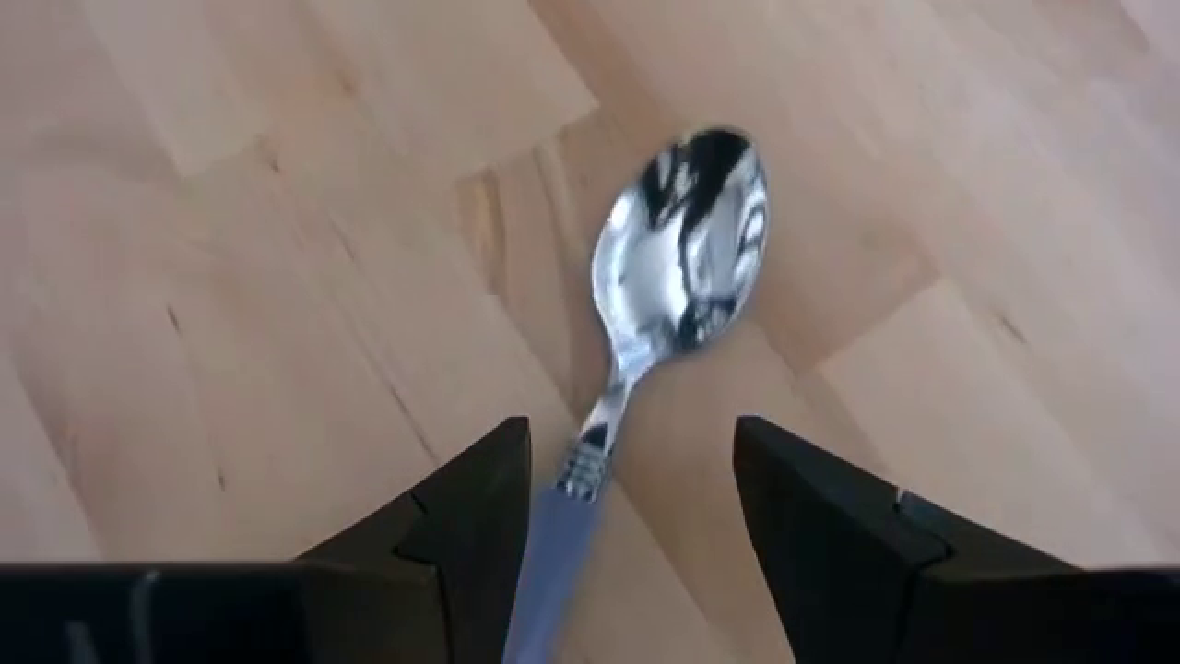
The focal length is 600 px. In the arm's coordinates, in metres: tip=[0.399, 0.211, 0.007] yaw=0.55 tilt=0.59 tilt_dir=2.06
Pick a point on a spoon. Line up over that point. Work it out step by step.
Spoon: pixel (683, 240)
Spot straight below the gripper: (633, 443)
Error right in the picture ≈ 0.009 m
Error up in the picture ≈ 0.040 m
Picture right, in the arm's axes = (cos(yaw), sin(yaw)) = (cos(0.55), sin(0.55)) = (0.853, 0.523)
Picture up, in the arm's axes = (-sin(yaw), cos(yaw)) = (-0.523, 0.853)
Move = error right × picture right + error up × picture up = 0.009 × (0.853, 0.523) + 0.040 × (-0.523, 0.853) = (-0.013, 0.039) m
Target = tip + move = (0.399, 0.211) + (-0.013, 0.039) = (0.386, 0.250) m
Distance to move = √((-0.013)² + 0.039²) = 0.041 m
Lined up already (within 0.02 m)? 0.041 ≥ 0.02, so no
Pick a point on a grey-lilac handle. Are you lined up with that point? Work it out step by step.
Grey-lilac handle: pixel (563, 519)
Spot straight below the gripper: (633, 443)
Error right in the picture ≈ -0.014 m
Error up in the picture ≈ -0.015 m
Picture right, in the arm's axes = (cos(yaw), sin(yaw)) = (cos(0.55), sin(0.55)) = (0.853, 0.523)
Picture up, in the arm's axes = (-sin(yaw), cos(yaw)) = (-0.523, 0.853)
Move = error right × picture right + error up × picture up = -0.014 × (0.853, 0.523) + (-0.015) × (-0.523, 0.853) = (-0.004, -0.020) m
Target = tip + move = (0.399, 0.211) + (-0.004, -0.020) = (0.395, 0.191) m
Distance to move = √((-0.004)² + (-0.020)²) = 0.02040 m
Lined up (within 0.02 m)? 0.02040 ≥ 0.02, so no
